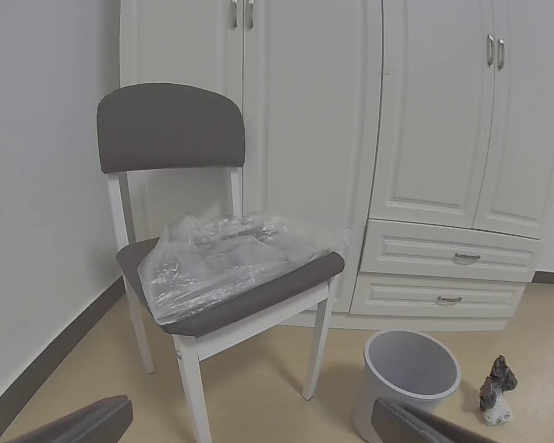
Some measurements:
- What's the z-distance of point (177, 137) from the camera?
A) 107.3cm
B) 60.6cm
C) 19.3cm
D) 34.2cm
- B
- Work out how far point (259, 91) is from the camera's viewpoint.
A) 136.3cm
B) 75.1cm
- B
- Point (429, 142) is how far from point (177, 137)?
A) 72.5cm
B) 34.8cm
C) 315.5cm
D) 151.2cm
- A
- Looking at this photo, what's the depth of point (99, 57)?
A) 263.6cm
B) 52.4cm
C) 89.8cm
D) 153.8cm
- C
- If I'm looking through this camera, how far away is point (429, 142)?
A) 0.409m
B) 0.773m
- B
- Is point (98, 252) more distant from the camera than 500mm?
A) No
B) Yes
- B
